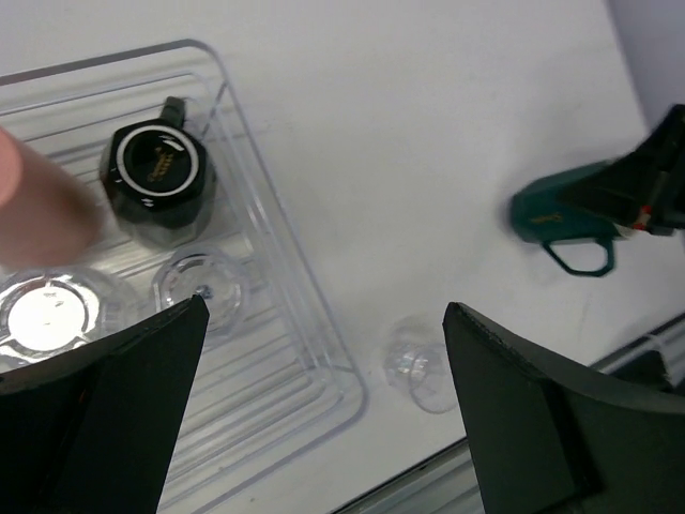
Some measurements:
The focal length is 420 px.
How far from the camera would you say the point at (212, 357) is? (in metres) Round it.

0.39 m

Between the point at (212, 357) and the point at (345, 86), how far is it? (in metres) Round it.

0.32 m

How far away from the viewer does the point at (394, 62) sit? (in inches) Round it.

19 in

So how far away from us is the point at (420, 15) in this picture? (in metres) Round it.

0.51 m

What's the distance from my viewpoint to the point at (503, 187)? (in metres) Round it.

0.52 m

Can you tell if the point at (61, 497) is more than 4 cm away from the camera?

yes

